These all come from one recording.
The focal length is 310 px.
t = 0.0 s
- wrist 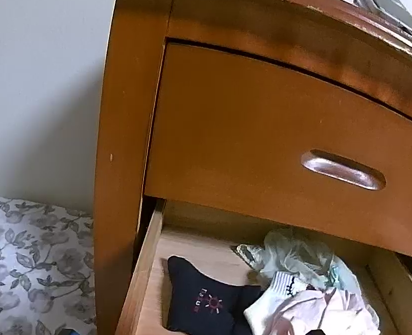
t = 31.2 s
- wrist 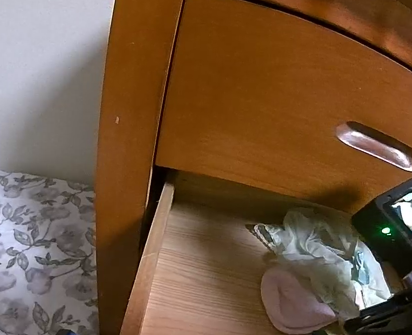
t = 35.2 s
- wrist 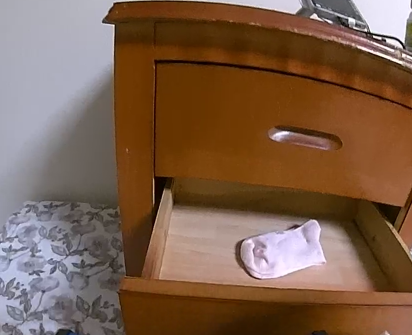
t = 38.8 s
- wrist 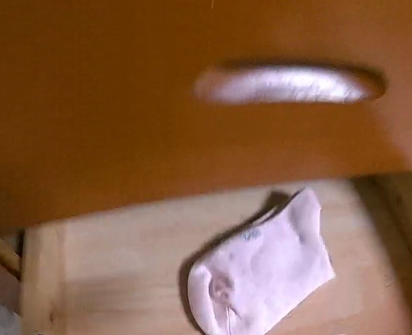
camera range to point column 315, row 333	221 millimetres
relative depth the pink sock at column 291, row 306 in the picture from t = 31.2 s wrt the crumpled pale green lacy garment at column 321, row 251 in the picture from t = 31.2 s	-72 millimetres
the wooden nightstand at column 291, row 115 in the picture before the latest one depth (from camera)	367 millimetres
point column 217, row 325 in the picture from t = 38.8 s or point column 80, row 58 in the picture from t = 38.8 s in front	Point column 80, row 58 in the picture from t = 38.8 s
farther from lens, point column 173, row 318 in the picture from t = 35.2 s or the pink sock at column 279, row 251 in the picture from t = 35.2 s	The pink sock at column 279, row 251 in the picture from t = 35.2 s
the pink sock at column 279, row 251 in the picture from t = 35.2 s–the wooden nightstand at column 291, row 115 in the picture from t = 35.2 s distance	184 millimetres
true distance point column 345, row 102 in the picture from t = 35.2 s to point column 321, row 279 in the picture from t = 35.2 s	241 millimetres
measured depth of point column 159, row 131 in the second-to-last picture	377 millimetres
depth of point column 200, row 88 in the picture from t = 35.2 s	356 millimetres
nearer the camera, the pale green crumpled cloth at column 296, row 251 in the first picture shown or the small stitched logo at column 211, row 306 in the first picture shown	The small stitched logo
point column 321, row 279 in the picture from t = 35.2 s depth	389 millimetres
